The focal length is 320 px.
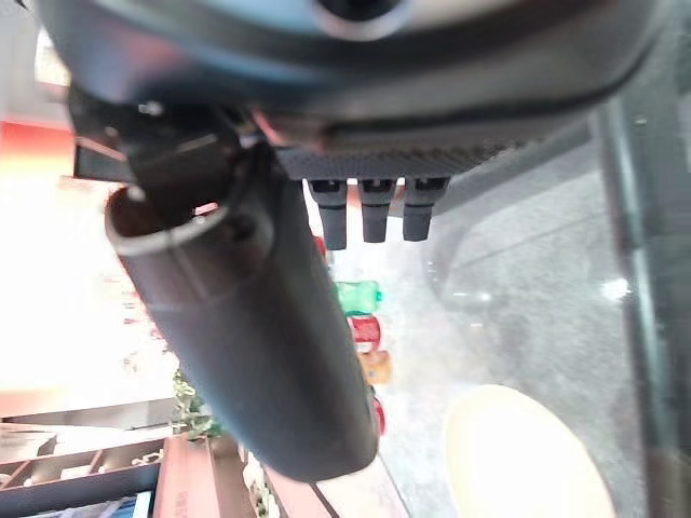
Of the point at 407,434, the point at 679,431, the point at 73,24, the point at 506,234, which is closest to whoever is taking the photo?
the point at 73,24

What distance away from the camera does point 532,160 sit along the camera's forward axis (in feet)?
1.06

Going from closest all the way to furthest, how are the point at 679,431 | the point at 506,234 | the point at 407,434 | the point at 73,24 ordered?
the point at 73,24 < the point at 679,431 < the point at 506,234 < the point at 407,434

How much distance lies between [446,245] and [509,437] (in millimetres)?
229

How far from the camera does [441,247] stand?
44.3cm

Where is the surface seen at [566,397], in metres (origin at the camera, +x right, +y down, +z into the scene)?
(0.197, 0.113, 0.287)

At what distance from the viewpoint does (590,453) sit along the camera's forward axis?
0.26 metres

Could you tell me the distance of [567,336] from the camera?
288 mm

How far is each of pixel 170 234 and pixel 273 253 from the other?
0.01 metres

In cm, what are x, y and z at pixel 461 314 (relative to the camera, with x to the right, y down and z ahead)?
(14.7, 5.6, 40.6)

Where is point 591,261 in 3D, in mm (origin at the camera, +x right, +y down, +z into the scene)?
(207, -7, 272)

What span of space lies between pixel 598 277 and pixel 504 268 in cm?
9.1

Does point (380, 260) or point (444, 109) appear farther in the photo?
point (380, 260)

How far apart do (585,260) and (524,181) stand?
10.1cm

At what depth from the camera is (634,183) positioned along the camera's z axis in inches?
9.70

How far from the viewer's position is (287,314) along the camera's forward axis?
0.186ft

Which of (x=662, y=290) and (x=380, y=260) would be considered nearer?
(x=662, y=290)

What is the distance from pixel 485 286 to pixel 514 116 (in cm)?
35.1

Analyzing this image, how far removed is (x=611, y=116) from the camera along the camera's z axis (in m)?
0.26

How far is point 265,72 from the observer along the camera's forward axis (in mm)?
44

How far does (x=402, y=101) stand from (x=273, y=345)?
0.04 m

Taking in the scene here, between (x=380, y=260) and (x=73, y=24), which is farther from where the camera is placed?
(x=380, y=260)

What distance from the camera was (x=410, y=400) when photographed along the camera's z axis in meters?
0.49
